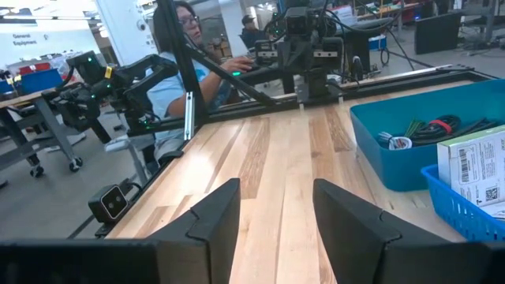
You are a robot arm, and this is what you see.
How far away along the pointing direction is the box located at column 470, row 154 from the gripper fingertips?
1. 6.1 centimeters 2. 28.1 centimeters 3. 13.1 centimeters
3
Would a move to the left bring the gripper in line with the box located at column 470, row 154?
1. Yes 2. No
2
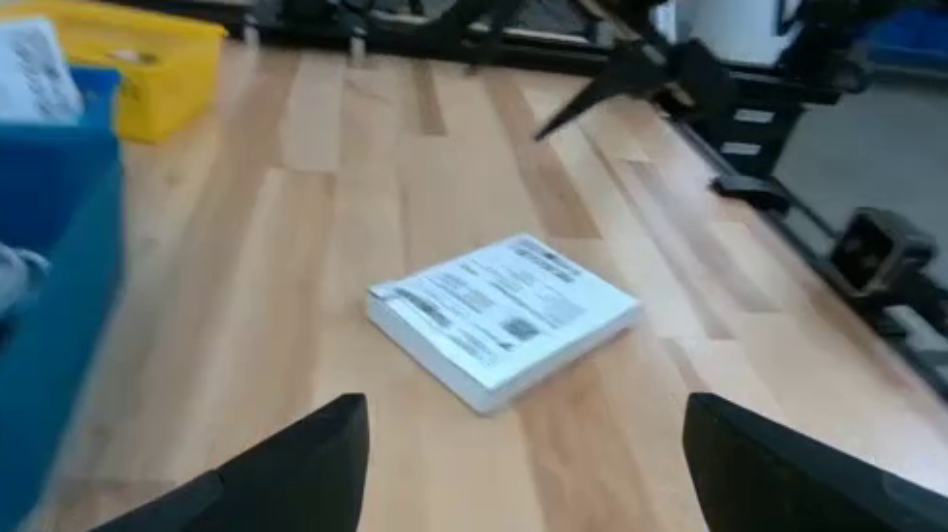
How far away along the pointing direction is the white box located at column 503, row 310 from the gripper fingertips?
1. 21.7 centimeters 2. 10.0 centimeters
1
